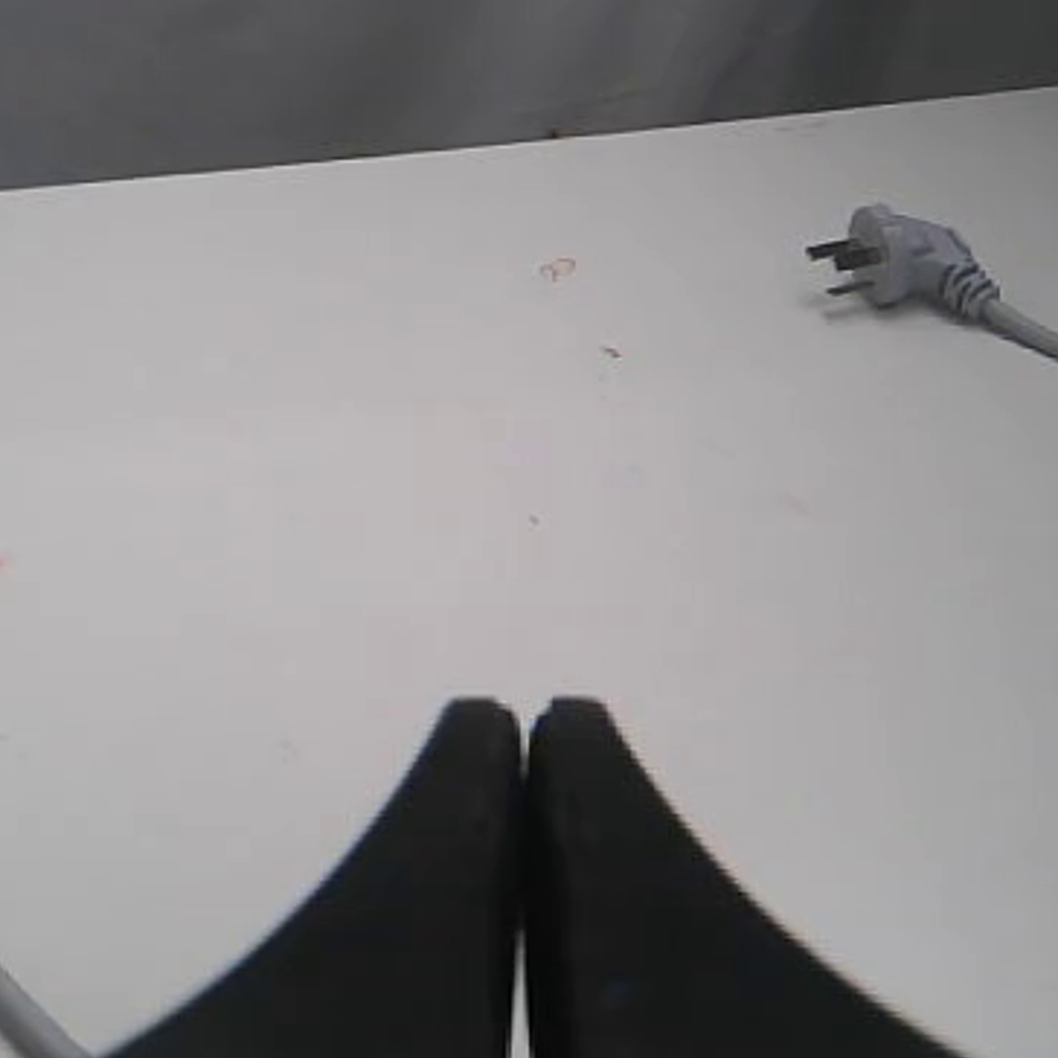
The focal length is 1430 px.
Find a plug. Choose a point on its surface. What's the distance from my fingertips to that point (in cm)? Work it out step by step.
Where the fingertips would meet: pixel (521, 877), depth ≈ 12.0 cm
Plug: pixel (896, 257), depth ≈ 50.5 cm
Forward = object depth − fingertip depth = 50.5 − 12.0 = 38.5 cm
Right of the fingertips ≈ 13.7 cm
Down from the fingertips ≈ -11.0 cm
Straight-line distance = √(forward² + right² + down²) = √(38.5² + 13.7² + (-11.0)²) = 42.3 cm
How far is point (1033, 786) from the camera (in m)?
0.336
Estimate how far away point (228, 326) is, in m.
0.544
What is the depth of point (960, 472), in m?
0.434
